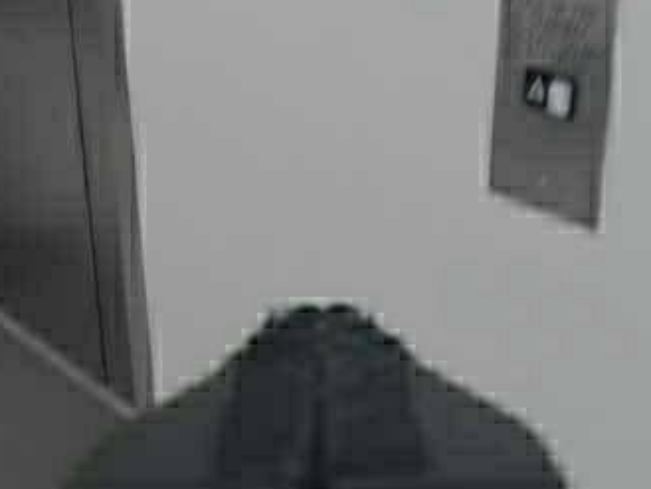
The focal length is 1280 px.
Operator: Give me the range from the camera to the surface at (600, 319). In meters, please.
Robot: 0.976 m
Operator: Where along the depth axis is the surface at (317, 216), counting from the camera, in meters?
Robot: 1.215 m
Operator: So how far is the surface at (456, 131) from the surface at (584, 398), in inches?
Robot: 9.4 in
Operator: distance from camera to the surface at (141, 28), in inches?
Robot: 53.6 in
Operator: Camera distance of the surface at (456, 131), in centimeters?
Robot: 104.2 cm
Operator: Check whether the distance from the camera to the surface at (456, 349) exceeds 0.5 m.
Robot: yes
